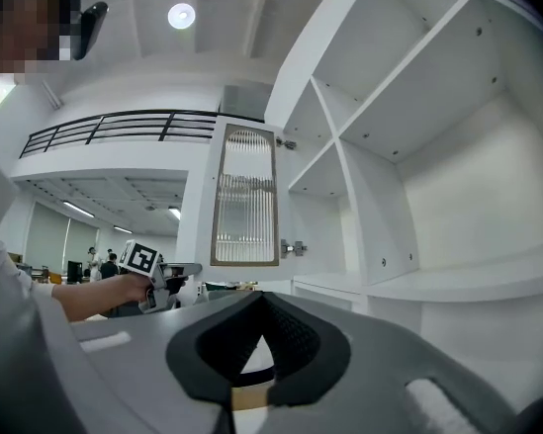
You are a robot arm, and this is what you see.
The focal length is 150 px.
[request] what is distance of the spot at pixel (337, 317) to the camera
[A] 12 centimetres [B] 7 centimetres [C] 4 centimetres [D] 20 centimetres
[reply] [B]
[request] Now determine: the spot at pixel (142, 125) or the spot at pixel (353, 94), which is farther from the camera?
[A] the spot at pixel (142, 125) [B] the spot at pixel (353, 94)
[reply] [A]
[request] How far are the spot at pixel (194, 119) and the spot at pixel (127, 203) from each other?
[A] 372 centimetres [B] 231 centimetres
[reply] [B]
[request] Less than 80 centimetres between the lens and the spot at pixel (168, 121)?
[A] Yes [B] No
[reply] [B]
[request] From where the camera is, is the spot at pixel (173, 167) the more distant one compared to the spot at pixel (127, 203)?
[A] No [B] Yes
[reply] [A]
